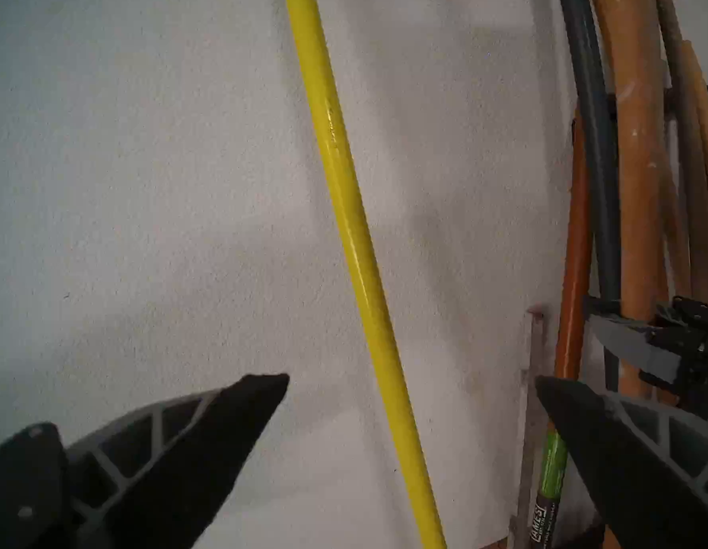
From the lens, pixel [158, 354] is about forty-one centimetres away.
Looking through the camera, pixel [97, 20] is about thirty-two centimetres away.
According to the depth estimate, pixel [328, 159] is twenty-nine centimetres from the camera.
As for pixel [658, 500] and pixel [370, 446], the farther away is pixel [370, 446].
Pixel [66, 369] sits thirty-nine centimetres from the camera.
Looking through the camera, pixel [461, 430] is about fifty-two centimetres away.
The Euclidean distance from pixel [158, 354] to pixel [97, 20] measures thirty-three centimetres.
